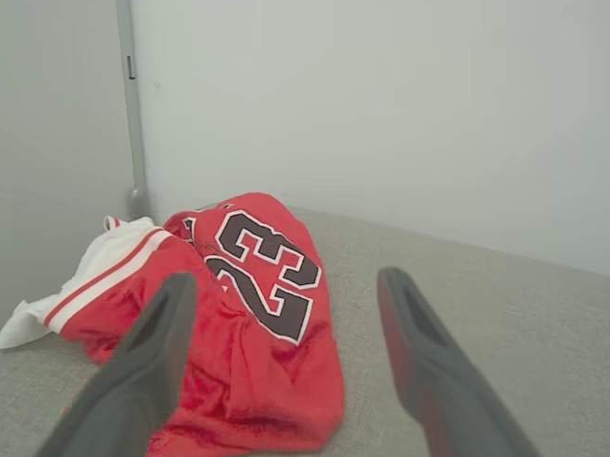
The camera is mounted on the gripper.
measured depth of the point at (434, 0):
59 cm
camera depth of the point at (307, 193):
76 cm
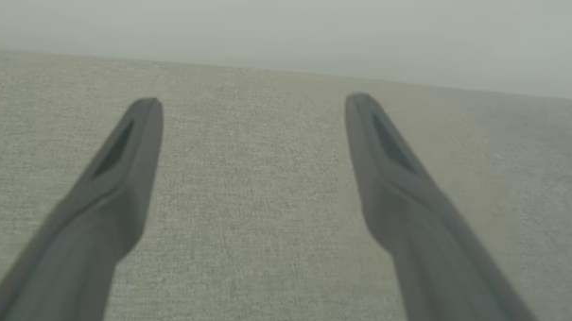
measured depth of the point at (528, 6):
65 cm
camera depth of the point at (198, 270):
26 cm
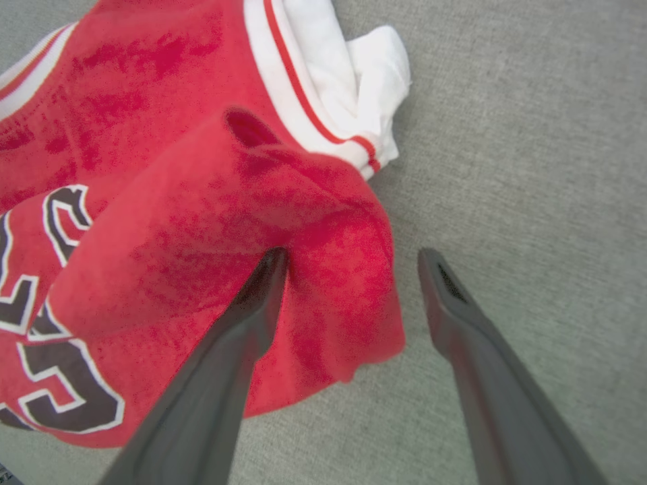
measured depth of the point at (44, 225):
13 cm
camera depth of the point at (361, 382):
13 cm
